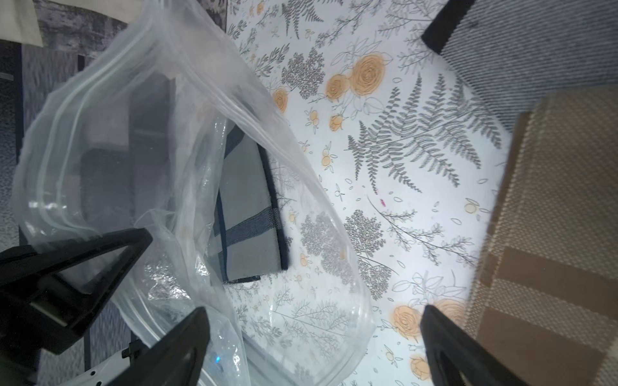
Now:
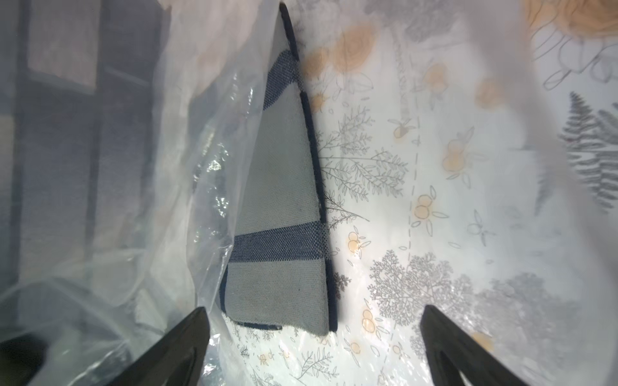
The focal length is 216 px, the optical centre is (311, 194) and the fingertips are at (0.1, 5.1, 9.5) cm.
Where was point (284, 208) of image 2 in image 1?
[253, 204]
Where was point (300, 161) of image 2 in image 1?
[258, 173]
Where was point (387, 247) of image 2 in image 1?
[306, 213]
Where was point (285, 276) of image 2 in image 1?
[257, 244]
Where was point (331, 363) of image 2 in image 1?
[289, 293]
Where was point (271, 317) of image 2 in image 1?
[252, 271]
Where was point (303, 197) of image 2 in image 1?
[261, 195]
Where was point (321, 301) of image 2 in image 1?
[276, 252]
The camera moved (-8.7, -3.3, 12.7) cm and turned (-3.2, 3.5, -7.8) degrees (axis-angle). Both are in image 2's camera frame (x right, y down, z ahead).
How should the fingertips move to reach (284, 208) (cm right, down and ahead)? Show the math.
Same point in image 1: (253, 204)
Lens distortion: small
With the camera's turn undone = (253, 204) rotated by (3.2, -3.5, 7.8) degrees = (239, 183)
Shift in x = 239 - 284 = -45 px
Pixels from centre = 239 - 311 = -72 px
Depth = (focal length · move right - pixels from centre · move ahead) / shift = (216 · (-8.7) - (-72) · 12.7) / (-45) = (-1879.2 - (-914.4)) / (-45) = -964.8 / (-45) = 21.4 cm
Right of the camera = (x - centre x) · depth / focal length = (284 - 311) · 21.4 / 216 = -2.7 cm
Down from the camera = (y - centre y) · depth / focal length = (208 - 194) · 21.4 / 216 = 1.4 cm
Offset = (right, down, depth) - fingertips = (-2.7, 1.4, 21.4) - (0.1, 5.1, 9.5) = (-2.8, -3.7, 11.9) cm
Between the fingers? no
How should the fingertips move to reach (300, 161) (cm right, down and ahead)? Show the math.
Same point in image 1: (258, 173)
Lens distortion: small
With the camera's turn undone = (258, 173) rotated by (3.2, -3.5, 7.8) degrees = (248, 152)
Shift in x = 248 - 300 = -52 px
Pixels from centre = 248 - 311 = -63 px
Depth = (focal length · move right - pixels from centre · move ahead) / shift = (216 · (-8.7) - (-63) · 12.7) / (-52) = (-1879.2 - (-800.1)) / (-52) = -1079.1 / (-52) = 20.8 cm
Right of the camera ≈ -1.1 cm
Down from the camera ≈ -2.9 cm
Offset = (right, down, depth) - fingertips = (-1.1, -2.9, 20.8) - (0.1, 5.1, 9.5) = (-1.2, -8.0, 11.3) cm
Between the fingers? no
